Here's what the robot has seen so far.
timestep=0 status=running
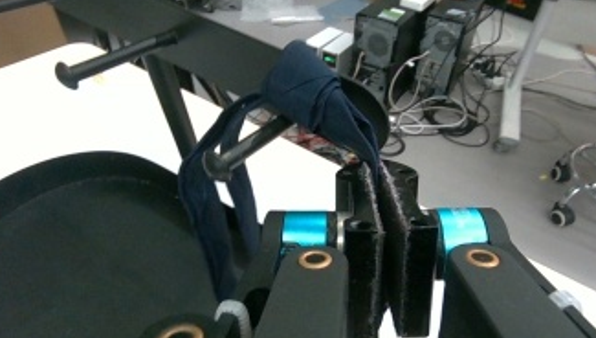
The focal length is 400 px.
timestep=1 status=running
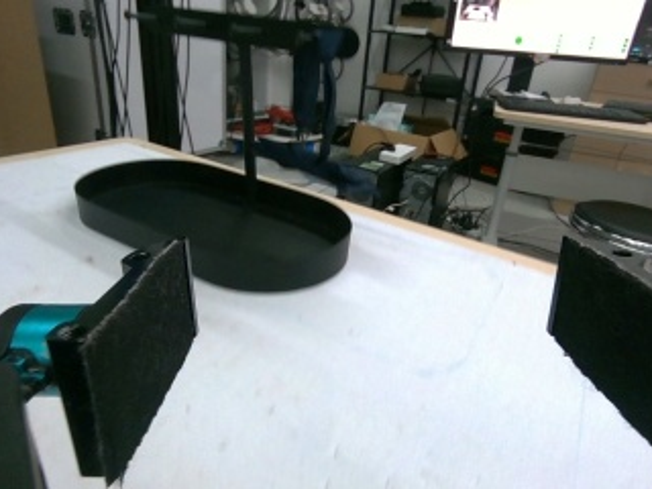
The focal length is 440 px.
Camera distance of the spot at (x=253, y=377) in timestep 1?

26.1 cm.

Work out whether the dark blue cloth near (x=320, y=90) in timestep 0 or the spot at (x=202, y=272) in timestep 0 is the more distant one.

The spot at (x=202, y=272) in timestep 0.

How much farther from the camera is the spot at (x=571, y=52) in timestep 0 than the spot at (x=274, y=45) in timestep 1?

165.9 cm.

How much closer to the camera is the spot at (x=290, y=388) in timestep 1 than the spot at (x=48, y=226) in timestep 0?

5.5 cm.

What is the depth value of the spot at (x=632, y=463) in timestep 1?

22.8 cm.

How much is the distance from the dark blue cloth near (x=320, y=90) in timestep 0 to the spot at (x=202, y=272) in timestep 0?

21.9 cm.

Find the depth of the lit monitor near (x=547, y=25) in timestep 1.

137.3 cm.

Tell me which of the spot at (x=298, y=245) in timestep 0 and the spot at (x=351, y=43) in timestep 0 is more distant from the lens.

The spot at (x=351, y=43) in timestep 0.

